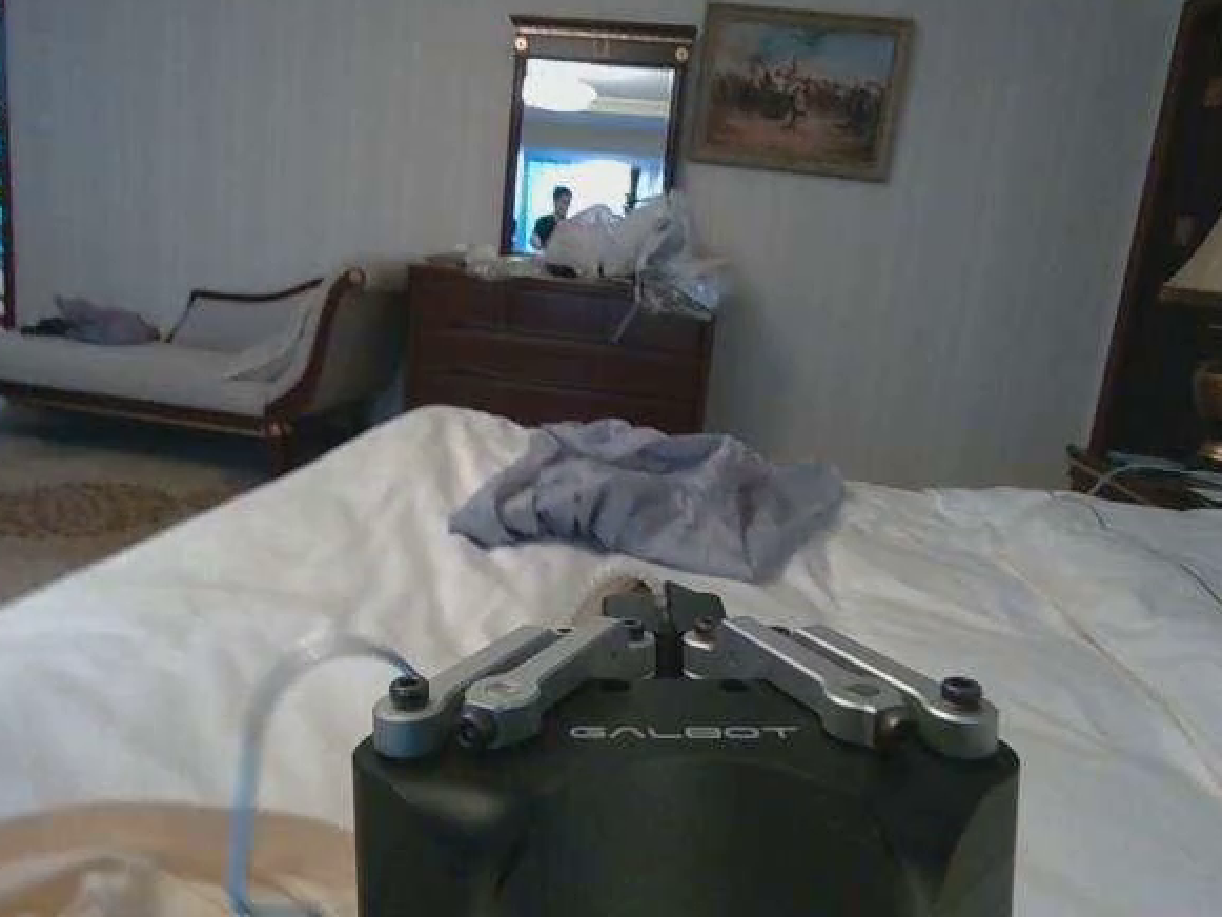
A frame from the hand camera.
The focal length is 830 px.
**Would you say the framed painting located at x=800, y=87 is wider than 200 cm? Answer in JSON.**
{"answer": false}

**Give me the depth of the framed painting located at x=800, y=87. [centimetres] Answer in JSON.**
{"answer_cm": 328.0}

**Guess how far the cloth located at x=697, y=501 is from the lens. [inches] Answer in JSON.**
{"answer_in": 42.4}

